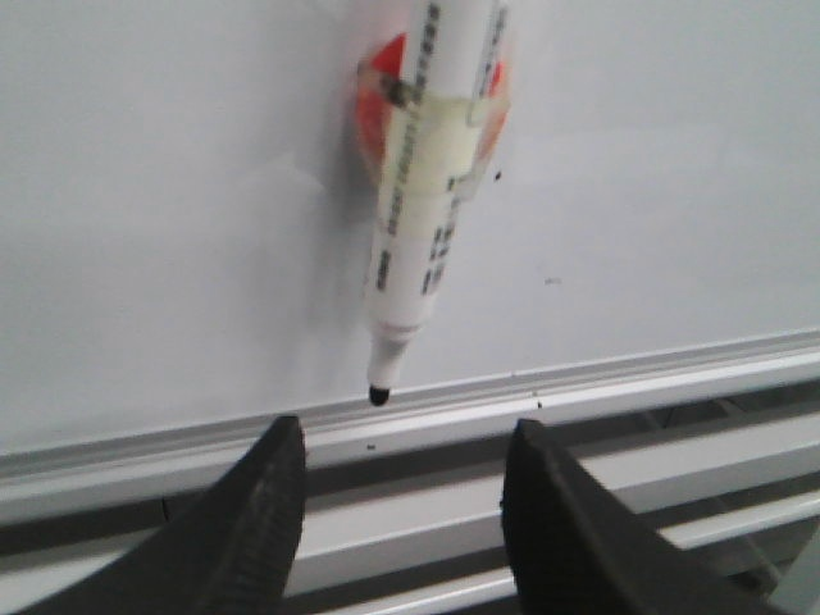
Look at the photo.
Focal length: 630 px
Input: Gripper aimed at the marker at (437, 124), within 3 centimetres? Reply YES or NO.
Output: NO
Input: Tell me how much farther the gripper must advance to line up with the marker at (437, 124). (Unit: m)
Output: 0.007 metres
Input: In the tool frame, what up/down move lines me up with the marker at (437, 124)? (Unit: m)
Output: up: 0.060 metres
